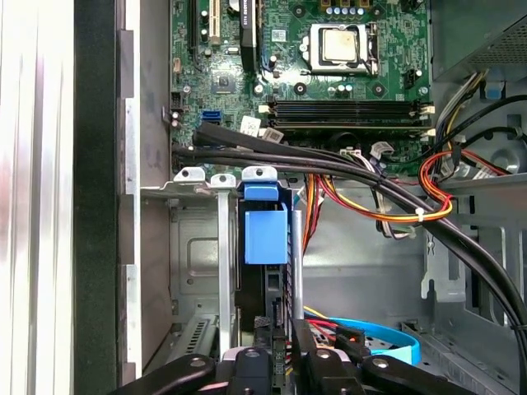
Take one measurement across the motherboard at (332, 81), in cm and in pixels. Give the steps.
Actual size ≈ 24.4 cm
Edges: (171, 81), (428, 81)
Apparent size = 428 - 171 = 257 px
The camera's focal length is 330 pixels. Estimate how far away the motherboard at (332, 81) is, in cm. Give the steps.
Distance = focal length * actual size / apparent size = 330 * 24.4 / 257 = 31.3 cm
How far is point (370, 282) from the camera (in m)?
0.319
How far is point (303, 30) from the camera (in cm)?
30.7
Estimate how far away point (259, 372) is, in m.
0.096
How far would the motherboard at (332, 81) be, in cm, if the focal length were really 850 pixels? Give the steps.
Distance = focal length * actual size / apparent size = 850 * 24.4 / 257 = 80.7 cm
